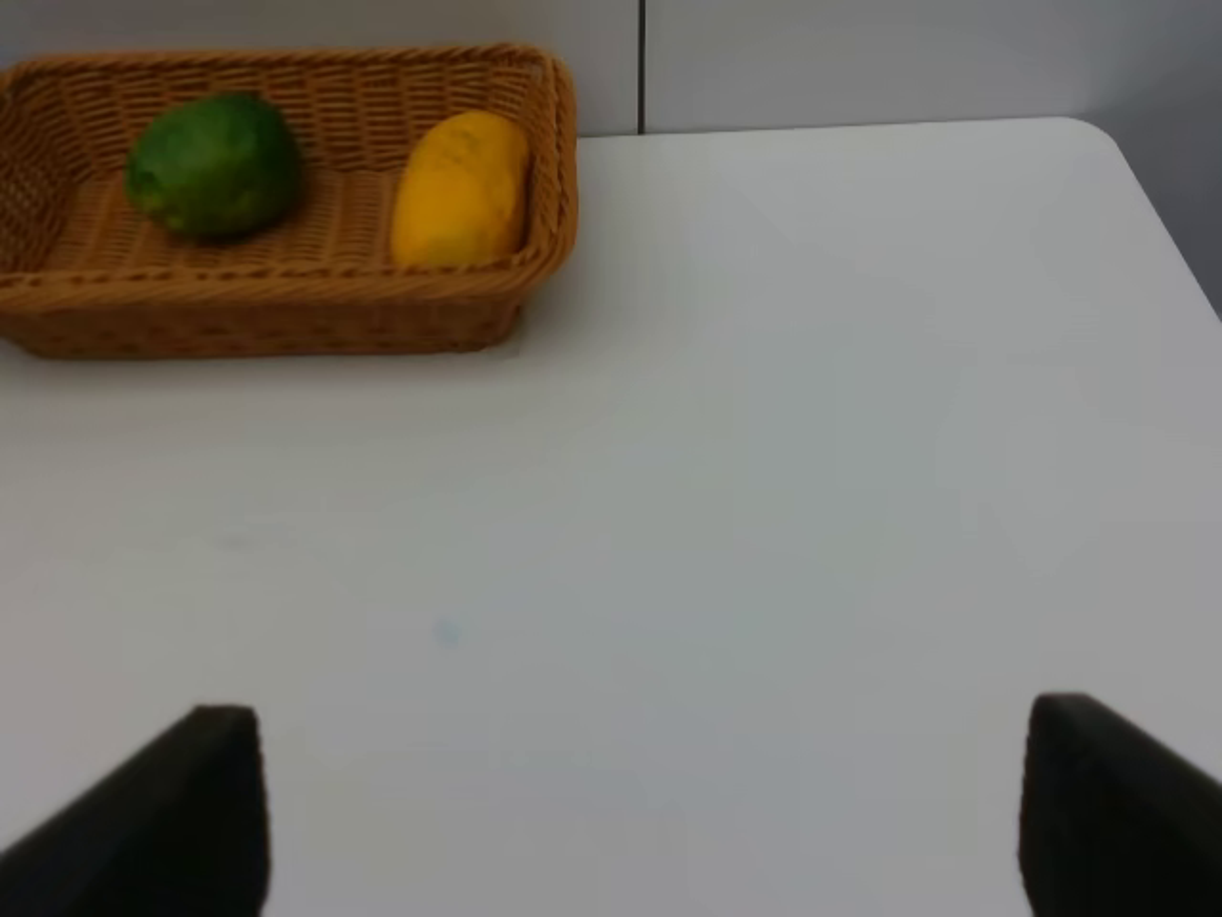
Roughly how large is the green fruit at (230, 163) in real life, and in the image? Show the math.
Physical size ≈ 8.3 cm
Edges: (126, 190), (298, 147)
Apparent size = √((298 − 126)² + (190 − 147)²) = 177 px
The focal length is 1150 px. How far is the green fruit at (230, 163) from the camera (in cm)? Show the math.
Distance = focal length × physical size / apparent size = 1150 × 8.3 / 177 = 53.9 cm
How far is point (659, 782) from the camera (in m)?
0.386
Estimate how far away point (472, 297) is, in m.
0.480
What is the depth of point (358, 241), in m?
0.581
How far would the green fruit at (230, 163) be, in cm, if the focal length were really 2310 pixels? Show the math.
Distance = focal length × physical size / apparent size = 2310 × 8.3 / 177 = 108.3 cm
